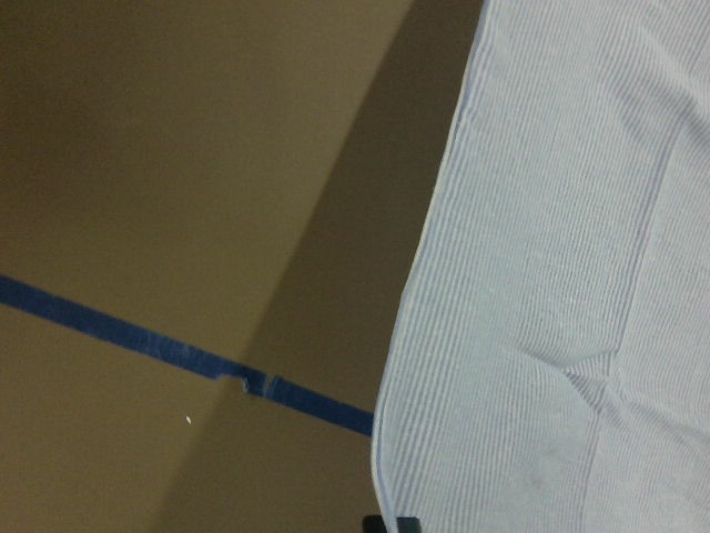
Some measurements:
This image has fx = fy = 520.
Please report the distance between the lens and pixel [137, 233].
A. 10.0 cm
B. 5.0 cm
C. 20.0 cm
C. 20.0 cm
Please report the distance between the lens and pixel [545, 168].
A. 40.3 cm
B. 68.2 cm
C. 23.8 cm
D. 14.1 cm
C. 23.8 cm
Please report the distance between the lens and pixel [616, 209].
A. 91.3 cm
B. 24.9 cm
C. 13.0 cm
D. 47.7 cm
B. 24.9 cm
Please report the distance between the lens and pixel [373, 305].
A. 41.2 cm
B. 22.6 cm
B. 22.6 cm
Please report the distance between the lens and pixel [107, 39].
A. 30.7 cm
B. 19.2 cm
B. 19.2 cm
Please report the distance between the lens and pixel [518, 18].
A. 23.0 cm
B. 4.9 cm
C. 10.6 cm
A. 23.0 cm
